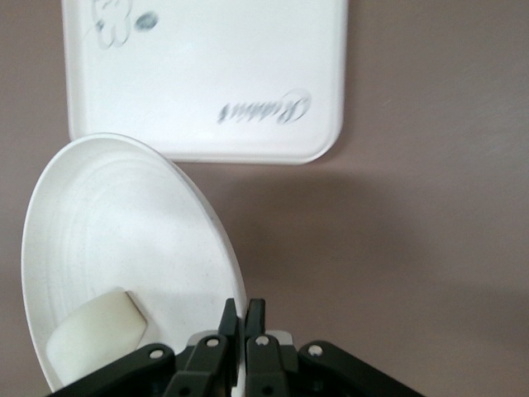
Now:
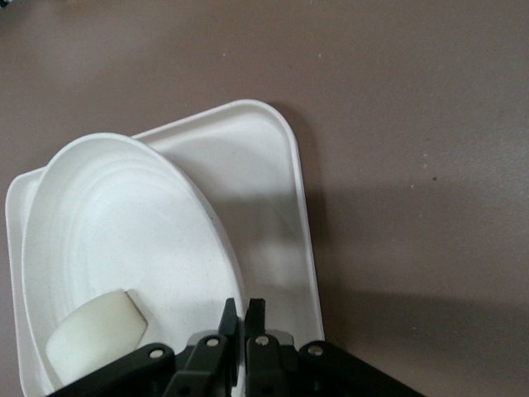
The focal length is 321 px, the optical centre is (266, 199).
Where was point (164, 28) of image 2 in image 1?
out of view
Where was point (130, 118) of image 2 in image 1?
out of view
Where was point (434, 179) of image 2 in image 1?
out of view
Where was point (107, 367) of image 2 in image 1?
on the gripper
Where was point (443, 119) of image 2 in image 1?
out of view
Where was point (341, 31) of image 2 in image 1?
out of view
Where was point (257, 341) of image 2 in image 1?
on the gripper
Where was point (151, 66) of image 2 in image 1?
out of view
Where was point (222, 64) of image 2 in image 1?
out of view
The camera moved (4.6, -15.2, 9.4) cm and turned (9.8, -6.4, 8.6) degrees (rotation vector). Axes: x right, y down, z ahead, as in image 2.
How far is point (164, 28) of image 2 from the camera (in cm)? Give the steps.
In image 1: out of view, so can't triangulate
Estimated depth: about 22.7 cm
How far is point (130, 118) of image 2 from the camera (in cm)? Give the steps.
In image 1: out of view, so can't triangulate
Estimated depth: about 24.4 cm
